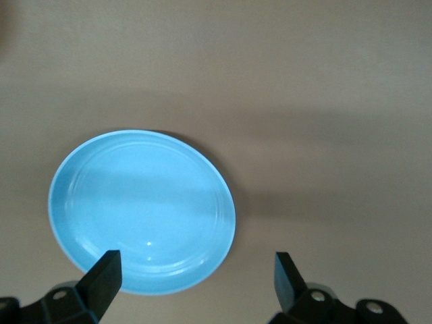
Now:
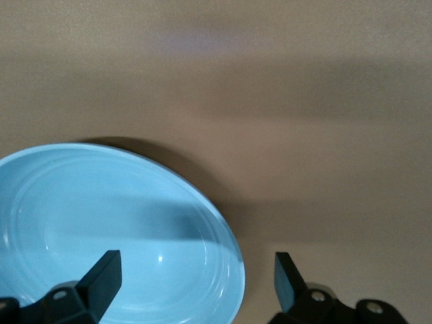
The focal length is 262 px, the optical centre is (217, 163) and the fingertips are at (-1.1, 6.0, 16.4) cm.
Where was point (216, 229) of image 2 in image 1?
[224, 205]
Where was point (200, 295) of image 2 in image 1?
[200, 249]
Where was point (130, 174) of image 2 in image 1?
[170, 158]
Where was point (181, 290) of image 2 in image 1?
[189, 245]
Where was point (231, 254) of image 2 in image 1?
[228, 222]
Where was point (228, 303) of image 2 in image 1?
[216, 256]
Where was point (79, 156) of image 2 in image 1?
[138, 141]
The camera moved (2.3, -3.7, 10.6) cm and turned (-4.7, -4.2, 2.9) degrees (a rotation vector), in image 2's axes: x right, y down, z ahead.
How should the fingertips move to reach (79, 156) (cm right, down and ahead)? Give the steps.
In image 1: (138, 141)
Lens distortion: small
Without the rotation = (138, 141) rotated by (4.7, 4.2, -2.9) degrees = (156, 123)
Shift in x = 156 − 79 = 77 px
Pixels from centre = 156 − 217 = -61 px
Depth = (focal length × move right − pixels from centre × move ahead) / shift = (262 × 2.3 − (-61) × 10.6) / 77 = (602.6 − (-646.6)) / 77 = 1249.2 / 77 = 16.2 cm
Right of the camera = (x − centre x) × depth / focal length = (79 − 217) × 16.2 / 262 = -8.5 cm
Down from the camera = (y − centre y) × depth / focal length = (156 − 163) × 16.2 / 262 = -0.4 cm
From the fingertips = (right, down, depth) − fingertips = (-8.5, -0.4, 16.2) − (-1.1, 6.0, 16.4) = (-7.4, -6.4, -0.2) cm
If I closed now, would that point be between the fingertips? no
